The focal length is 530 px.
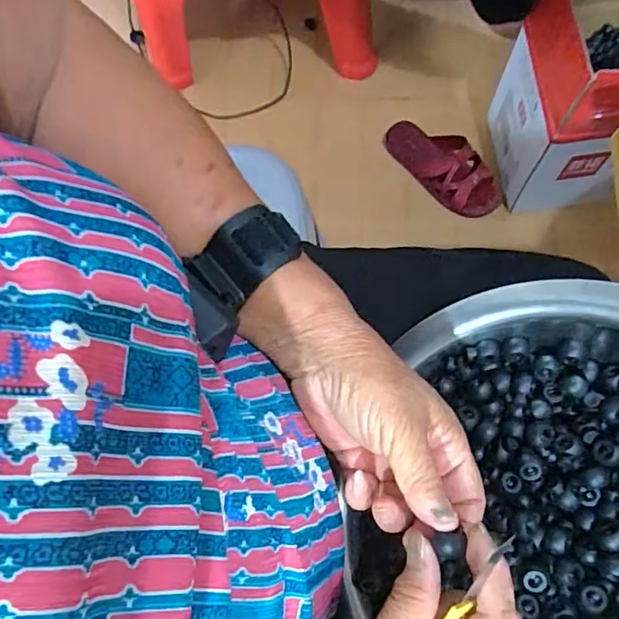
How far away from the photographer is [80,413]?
0.16m

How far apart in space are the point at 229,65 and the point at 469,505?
995 mm

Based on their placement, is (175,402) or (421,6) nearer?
(175,402)

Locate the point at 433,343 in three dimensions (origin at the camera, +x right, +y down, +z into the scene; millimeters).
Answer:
(87, 27, 359)

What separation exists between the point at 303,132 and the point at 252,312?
810mm

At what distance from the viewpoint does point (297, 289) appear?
0.28 m

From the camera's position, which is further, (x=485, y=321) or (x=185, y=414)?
(x=485, y=321)

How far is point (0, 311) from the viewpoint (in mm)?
161

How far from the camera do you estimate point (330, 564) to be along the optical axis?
0.928ft

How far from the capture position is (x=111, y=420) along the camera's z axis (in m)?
0.18

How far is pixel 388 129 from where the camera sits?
101.7 centimetres

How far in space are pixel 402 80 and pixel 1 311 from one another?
3.356 ft

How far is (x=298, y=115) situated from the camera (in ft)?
3.40

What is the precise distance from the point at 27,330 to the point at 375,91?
0.99 meters

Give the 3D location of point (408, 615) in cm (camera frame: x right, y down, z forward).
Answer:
(4.7, 14.5, 22.8)

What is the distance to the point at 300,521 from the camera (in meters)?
0.26

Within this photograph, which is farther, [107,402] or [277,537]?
[277,537]

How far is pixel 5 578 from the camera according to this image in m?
0.14

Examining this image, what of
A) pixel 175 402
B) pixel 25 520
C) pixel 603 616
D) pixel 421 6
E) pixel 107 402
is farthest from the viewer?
pixel 421 6

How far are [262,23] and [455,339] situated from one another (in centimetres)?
97.6

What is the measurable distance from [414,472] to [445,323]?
0.13m

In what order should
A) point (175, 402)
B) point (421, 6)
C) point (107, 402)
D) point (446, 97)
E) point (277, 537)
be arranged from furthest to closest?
1. point (421, 6)
2. point (446, 97)
3. point (277, 537)
4. point (175, 402)
5. point (107, 402)

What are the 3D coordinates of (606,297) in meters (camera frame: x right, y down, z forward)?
(0.174, -0.004, 0.303)
